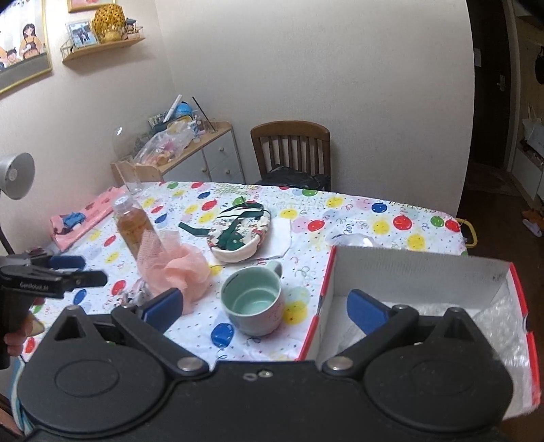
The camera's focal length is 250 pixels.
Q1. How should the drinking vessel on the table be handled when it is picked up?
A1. Grip it gently and keep it upright.

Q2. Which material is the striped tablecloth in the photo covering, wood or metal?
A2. The tablecloth is not striped; it has colourful polka dots, and it hides the surface beneath.

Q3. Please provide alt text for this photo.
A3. A robot gripper faces a cluttered table in a room with a wooden chair and a wall shelf.

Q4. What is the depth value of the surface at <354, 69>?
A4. Estimated at 0.912 m.

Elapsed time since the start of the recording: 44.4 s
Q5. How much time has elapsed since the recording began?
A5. The elapsed time is 44.4 seconds.

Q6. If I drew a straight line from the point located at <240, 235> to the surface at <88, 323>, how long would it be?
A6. It comes to 0.441 m.

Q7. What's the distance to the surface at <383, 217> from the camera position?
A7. I'd say 0.512 m.

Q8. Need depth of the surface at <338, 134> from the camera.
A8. It's about 1.144 m away.

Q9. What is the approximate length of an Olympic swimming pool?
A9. 50 metres

